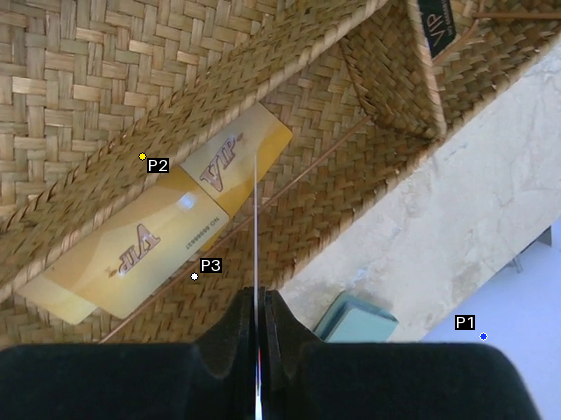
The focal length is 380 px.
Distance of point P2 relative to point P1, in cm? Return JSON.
{"estimate_cm": 44.5}

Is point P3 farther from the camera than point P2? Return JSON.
{"estimate": true}

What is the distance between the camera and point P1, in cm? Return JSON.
{"estimate_cm": 44.3}

